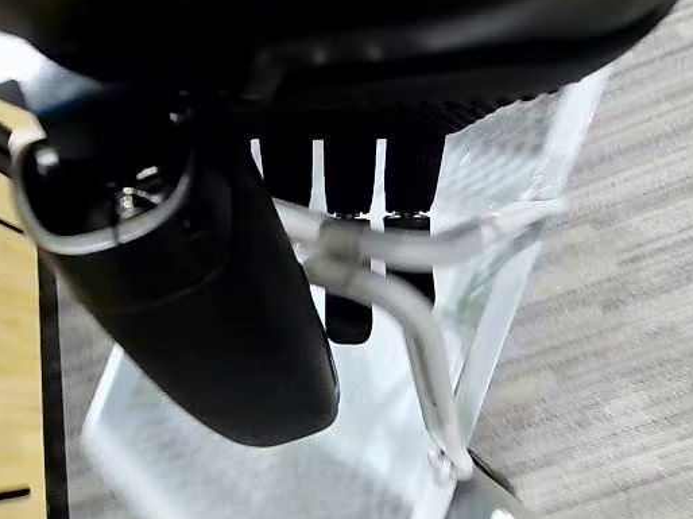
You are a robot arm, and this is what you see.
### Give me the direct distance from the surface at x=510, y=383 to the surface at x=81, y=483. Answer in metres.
It's about 0.706 m.

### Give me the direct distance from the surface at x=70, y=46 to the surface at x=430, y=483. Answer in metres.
It's about 0.225 m.

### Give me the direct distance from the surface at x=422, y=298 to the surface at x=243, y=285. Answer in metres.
It's about 0.064 m.

